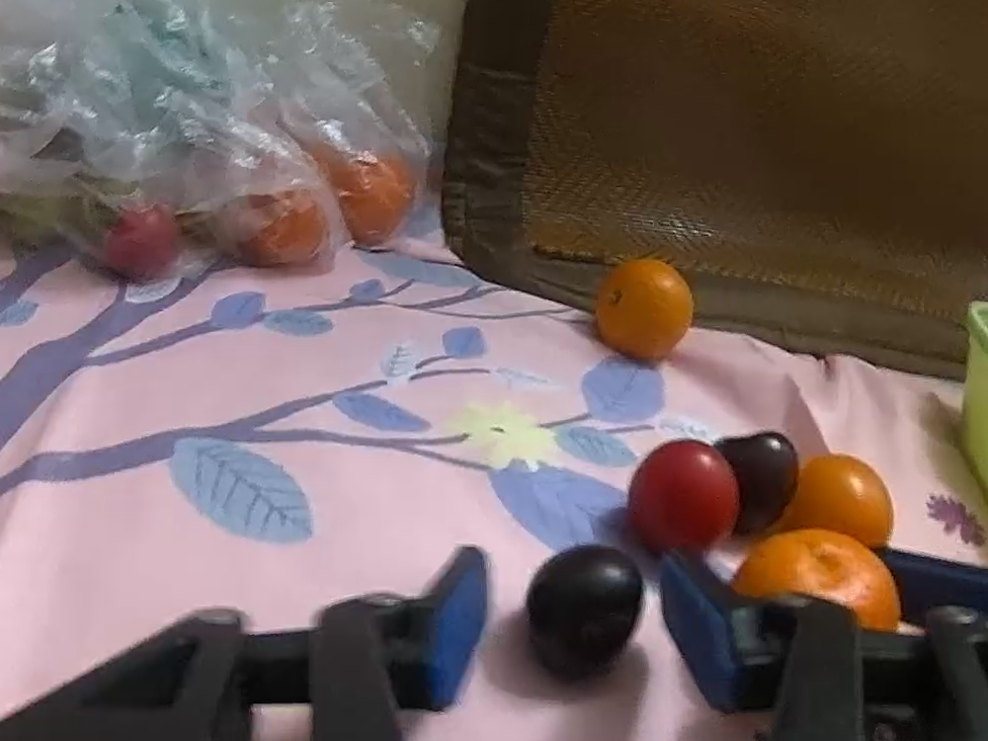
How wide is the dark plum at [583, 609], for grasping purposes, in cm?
2.4 cm
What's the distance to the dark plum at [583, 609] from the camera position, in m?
0.143 m
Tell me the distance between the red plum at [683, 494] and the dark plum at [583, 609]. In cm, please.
4.8 cm
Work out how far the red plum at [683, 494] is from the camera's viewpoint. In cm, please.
18.0 cm
